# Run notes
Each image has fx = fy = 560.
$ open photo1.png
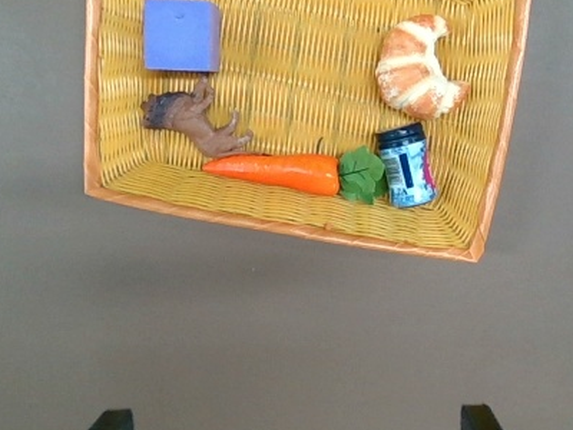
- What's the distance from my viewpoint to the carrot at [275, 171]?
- Approximately 564 mm
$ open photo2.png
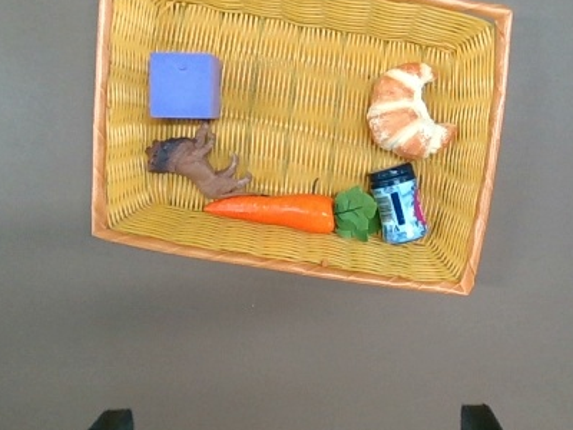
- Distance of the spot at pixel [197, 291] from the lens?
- Approximately 634 mm
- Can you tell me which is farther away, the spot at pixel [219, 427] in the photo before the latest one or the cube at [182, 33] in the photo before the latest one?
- The spot at pixel [219, 427] in the photo before the latest one
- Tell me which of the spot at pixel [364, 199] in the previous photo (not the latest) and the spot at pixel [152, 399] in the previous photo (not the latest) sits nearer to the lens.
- The spot at pixel [364, 199] in the previous photo (not the latest)
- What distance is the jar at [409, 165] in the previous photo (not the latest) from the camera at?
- Approximately 529 mm
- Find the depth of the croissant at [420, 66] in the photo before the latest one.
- Approximately 511 mm
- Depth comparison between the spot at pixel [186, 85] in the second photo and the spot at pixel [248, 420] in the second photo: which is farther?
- The spot at pixel [248, 420] in the second photo
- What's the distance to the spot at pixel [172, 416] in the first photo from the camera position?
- Approximately 648 mm
